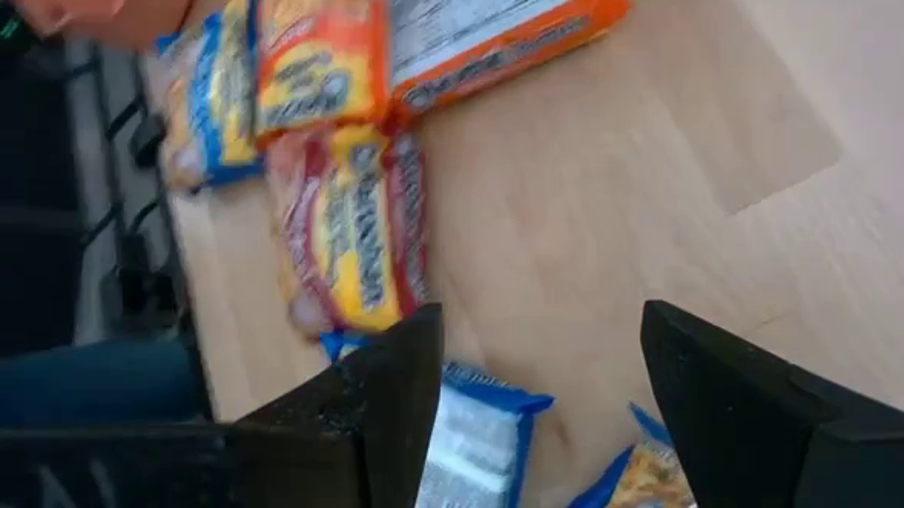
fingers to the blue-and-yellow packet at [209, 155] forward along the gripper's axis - 24.9 centimeters
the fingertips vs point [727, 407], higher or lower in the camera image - higher
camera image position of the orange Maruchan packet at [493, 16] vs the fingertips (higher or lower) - higher
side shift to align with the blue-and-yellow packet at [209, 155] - left by 21.0 centimeters
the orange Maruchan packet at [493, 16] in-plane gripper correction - left by 1.0 centimeters, up by 7.2 centimeters
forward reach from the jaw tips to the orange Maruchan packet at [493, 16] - 17.1 centimeters
